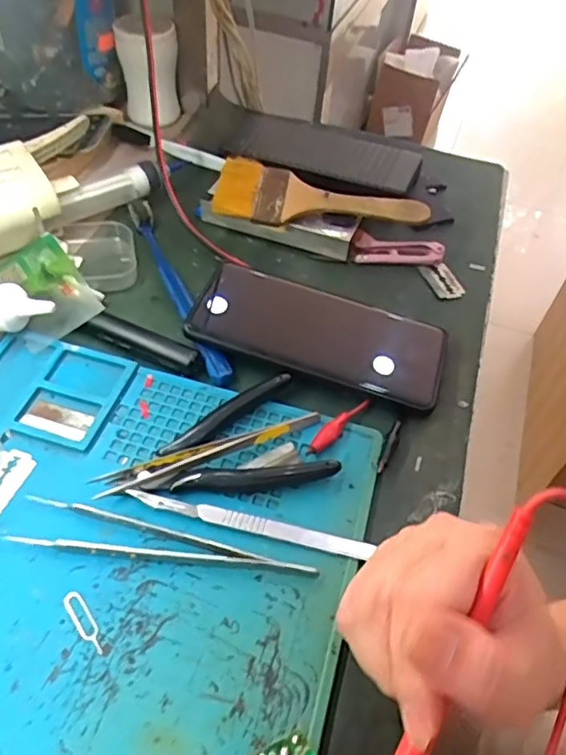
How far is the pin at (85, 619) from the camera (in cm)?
27.4
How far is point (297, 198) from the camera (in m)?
0.452
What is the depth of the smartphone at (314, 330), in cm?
38.8
